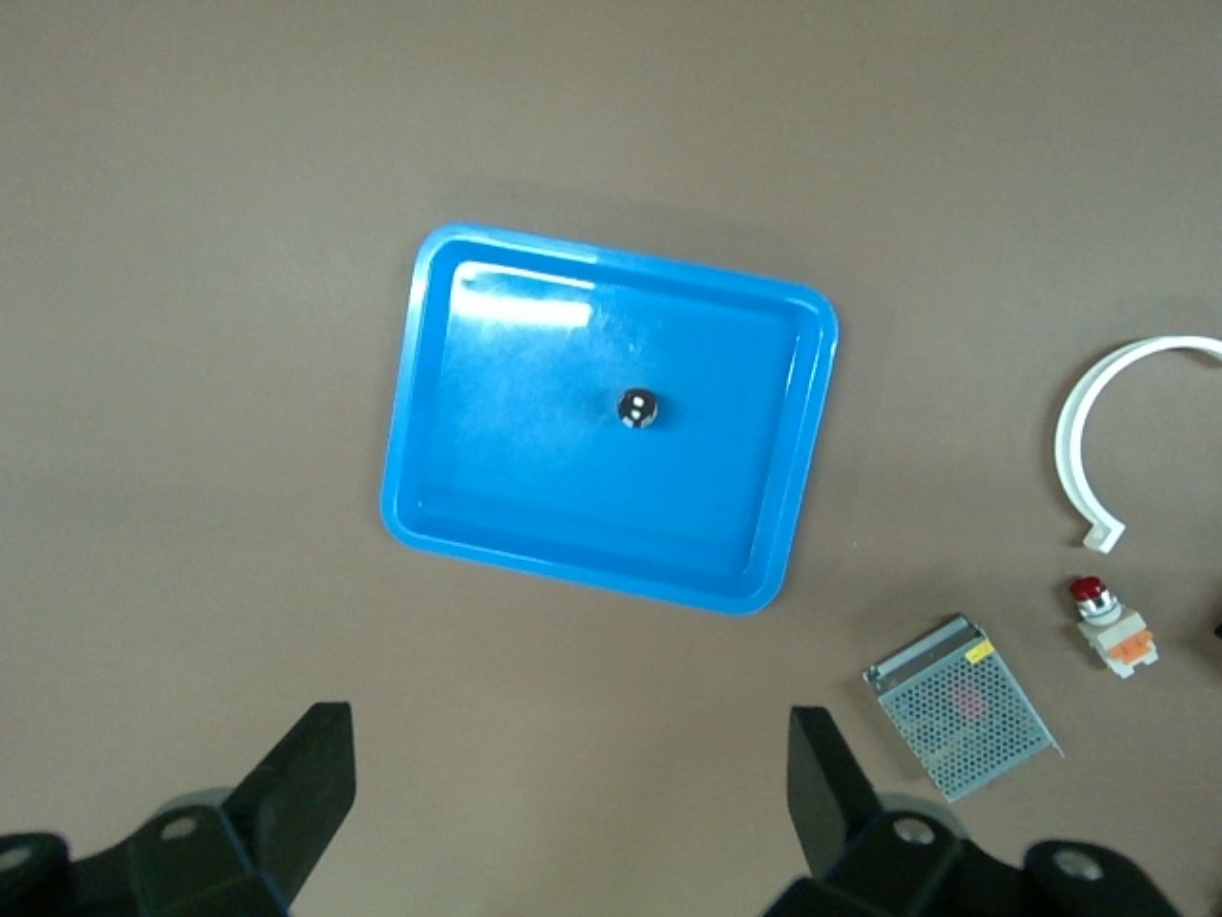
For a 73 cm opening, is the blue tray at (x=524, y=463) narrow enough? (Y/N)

Y

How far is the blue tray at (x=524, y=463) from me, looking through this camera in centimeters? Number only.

62.3

